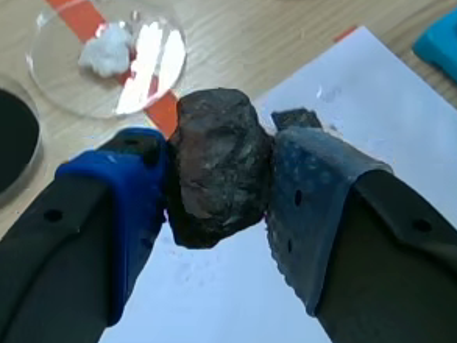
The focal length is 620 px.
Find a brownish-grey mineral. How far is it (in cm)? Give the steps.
Location: (222, 147)
Opposite edges: (217, 242), (223, 89)
Span in pixels = sqrt((223 - 217)^2 + (242 - 89)^2) = 153 px
Physical span ≈ 3.6 cm
Depth = focal length * physical span / span in pixels = 620 * 3.6 / 153 = 14.6 cm
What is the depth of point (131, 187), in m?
0.122
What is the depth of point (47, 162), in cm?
32.1
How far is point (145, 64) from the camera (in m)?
0.349
